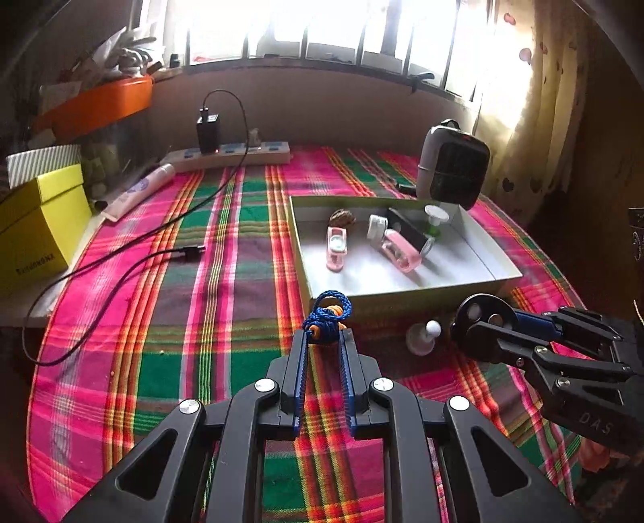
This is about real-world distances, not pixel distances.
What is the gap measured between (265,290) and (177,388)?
0.361 ft

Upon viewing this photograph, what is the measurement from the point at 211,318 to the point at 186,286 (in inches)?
1.81

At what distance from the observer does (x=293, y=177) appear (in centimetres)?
38.0

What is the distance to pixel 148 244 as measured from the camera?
235 mm

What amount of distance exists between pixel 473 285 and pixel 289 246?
18.4 cm

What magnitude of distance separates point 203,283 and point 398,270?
0.619 ft

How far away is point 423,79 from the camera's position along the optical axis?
48.9 centimetres

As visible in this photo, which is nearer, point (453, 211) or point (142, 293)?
point (142, 293)

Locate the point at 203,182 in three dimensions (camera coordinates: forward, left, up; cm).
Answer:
(35.5, 19.4, 14.9)

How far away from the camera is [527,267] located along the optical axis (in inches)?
11.38

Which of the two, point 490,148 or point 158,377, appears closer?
point 158,377

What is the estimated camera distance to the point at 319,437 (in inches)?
5.13

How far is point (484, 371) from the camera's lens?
16.8 centimetres

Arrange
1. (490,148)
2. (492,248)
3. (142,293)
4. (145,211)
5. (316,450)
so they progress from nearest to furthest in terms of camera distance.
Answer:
(316,450)
(142,293)
(492,248)
(145,211)
(490,148)

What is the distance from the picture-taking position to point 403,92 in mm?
509

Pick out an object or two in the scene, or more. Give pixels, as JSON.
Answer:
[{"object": "blue cord", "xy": [327, 318]}]

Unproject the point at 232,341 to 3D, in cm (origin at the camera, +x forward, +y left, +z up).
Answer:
(17.2, 6.6, -5.1)

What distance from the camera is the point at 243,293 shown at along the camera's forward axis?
203 millimetres
